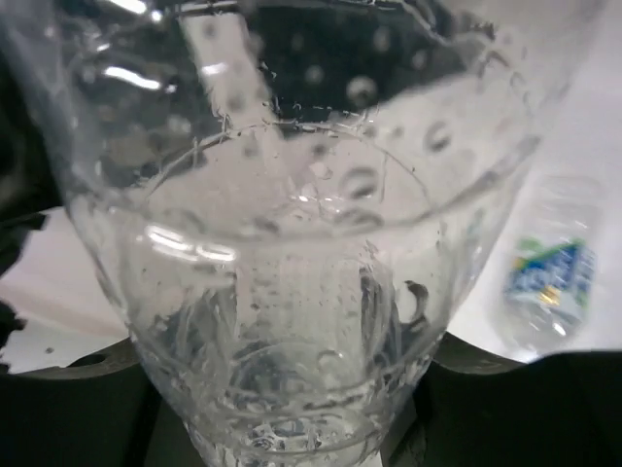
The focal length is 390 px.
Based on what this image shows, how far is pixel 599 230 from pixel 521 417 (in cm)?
45.0

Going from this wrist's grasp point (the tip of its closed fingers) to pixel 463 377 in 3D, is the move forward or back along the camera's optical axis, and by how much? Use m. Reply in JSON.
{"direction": "back", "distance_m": 0.097}

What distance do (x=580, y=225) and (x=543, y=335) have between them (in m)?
0.130

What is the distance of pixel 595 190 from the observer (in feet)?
1.360

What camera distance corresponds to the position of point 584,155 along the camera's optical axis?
0.438 m

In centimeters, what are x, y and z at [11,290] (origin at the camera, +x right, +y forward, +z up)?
(-49.6, 62.4, -8.9)

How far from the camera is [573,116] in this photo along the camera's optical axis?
1.530 ft

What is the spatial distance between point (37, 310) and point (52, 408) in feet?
2.431

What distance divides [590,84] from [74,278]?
2.758 ft

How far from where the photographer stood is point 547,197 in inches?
17.49

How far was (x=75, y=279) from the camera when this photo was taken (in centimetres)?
68.0

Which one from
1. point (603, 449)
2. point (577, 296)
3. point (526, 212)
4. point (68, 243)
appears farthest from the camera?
point (68, 243)

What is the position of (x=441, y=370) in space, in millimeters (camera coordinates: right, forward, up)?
(21, 63, -22)

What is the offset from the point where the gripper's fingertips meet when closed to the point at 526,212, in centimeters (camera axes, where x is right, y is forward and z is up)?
(25.8, 30.3, 4.7)

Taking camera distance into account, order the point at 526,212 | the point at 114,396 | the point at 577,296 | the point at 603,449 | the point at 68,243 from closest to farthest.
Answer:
the point at 603,449
the point at 114,396
the point at 577,296
the point at 526,212
the point at 68,243

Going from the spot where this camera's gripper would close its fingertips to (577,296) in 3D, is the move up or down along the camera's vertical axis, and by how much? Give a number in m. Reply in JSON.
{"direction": "down", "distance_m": 0.034}

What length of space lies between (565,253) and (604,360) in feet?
1.234

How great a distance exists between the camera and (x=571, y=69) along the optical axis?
49.4cm

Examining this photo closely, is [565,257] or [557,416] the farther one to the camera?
[565,257]

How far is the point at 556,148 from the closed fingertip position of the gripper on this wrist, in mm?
452

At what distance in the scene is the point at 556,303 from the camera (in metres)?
0.338

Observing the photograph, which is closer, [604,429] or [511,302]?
[604,429]

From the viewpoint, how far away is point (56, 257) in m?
0.672

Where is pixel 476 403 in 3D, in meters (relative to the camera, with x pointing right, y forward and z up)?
(0.021, 0.049, -0.021)

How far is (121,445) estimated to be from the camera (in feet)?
0.205

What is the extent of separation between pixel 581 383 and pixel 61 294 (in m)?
0.787

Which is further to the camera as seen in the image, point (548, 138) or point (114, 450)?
point (548, 138)
